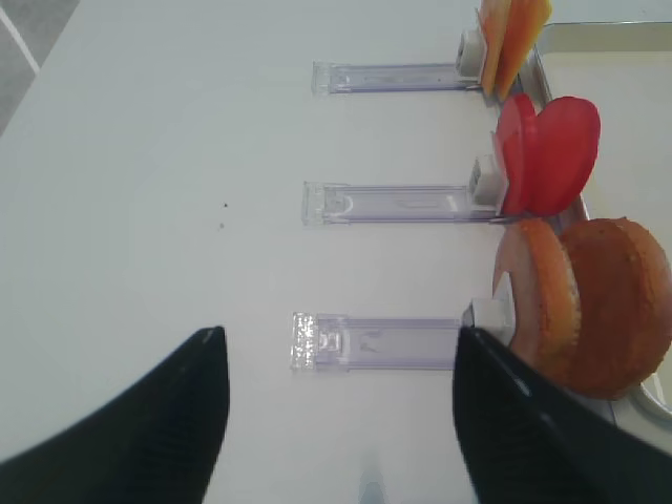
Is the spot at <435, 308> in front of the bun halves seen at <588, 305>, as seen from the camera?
No.
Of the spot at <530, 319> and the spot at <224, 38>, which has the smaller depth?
The spot at <530, 319>.
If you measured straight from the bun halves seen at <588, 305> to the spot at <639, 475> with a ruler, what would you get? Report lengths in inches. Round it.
9 in.
